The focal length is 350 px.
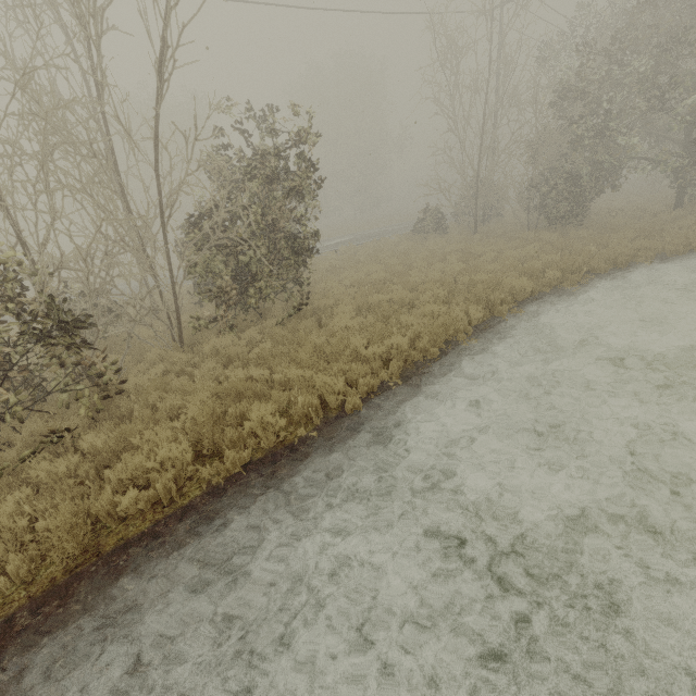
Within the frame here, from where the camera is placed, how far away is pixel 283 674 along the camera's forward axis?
2.93m

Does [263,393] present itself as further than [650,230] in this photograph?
No

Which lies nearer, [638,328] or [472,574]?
[472,574]

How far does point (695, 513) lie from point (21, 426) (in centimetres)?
973

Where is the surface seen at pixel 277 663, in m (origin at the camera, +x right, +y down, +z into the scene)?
(-0.61, 2.73, 3.00)

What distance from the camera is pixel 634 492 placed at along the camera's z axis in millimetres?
4203

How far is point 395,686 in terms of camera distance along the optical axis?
2818mm

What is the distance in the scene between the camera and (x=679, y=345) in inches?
278

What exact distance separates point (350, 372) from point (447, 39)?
20274 millimetres

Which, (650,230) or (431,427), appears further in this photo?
(650,230)

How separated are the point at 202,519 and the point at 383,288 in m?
8.89

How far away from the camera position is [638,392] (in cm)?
589

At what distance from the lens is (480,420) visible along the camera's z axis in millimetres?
5566

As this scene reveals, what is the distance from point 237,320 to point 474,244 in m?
12.2

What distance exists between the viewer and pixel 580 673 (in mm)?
2795

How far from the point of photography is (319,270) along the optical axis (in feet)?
52.3

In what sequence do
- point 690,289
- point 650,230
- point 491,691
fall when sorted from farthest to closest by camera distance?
1. point 650,230
2. point 690,289
3. point 491,691

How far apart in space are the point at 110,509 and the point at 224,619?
2.14 metres

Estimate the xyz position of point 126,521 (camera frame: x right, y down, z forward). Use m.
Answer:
(-2.81, 2.20, 4.41)

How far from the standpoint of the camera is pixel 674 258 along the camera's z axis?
1170 centimetres

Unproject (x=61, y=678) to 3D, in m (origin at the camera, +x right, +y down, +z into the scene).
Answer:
(-2.49, 2.87, 3.03)

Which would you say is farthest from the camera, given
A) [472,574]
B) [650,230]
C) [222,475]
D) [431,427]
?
[650,230]

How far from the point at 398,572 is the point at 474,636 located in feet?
2.70
